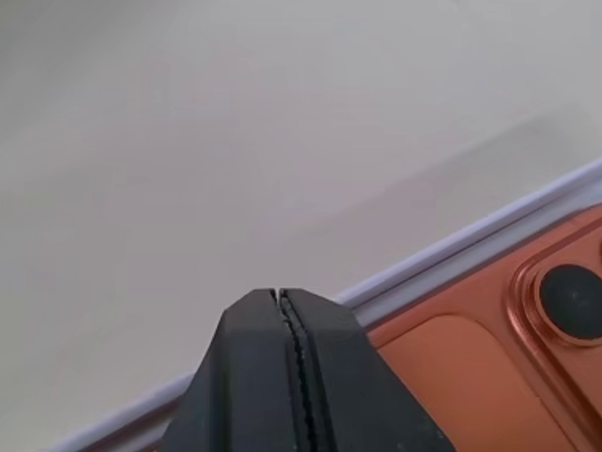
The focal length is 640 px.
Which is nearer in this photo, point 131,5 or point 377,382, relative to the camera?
point 377,382

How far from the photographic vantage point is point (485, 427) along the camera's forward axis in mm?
108

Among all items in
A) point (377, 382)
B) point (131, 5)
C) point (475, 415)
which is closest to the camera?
point (377, 382)

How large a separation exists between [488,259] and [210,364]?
71mm

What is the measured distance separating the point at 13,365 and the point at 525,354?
0.093 meters

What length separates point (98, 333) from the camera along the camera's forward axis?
11.6 centimetres

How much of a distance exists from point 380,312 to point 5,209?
0.258ft

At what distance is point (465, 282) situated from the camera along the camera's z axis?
0.124 meters

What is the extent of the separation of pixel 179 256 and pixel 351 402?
2.65 inches

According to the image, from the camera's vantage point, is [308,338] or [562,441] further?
[562,441]

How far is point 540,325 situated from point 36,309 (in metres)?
0.093

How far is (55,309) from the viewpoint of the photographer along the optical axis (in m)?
0.116

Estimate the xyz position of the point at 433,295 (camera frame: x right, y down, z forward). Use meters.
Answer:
(0.025, 0.013, 0.122)

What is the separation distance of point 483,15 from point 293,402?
0.141 metres

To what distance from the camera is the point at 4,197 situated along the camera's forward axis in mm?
126

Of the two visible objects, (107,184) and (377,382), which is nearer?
(377,382)

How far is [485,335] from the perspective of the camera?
118mm

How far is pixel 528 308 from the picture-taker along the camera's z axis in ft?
0.398

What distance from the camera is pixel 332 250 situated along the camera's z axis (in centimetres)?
13.4

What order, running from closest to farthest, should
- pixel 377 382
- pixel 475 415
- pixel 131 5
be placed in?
pixel 377 382, pixel 475 415, pixel 131 5

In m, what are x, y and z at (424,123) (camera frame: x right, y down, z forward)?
(0.028, -0.024, 0.155)

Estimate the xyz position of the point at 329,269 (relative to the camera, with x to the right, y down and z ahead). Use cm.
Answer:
(0.6, 0.9, 13.2)

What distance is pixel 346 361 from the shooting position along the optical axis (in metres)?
0.076
